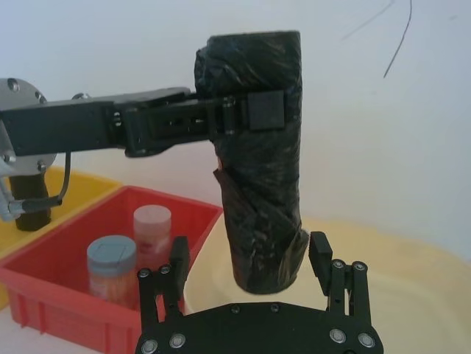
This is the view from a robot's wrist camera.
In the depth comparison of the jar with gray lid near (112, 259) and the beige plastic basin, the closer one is the jar with gray lid.
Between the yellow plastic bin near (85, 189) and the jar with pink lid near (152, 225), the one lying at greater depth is the yellow plastic bin.
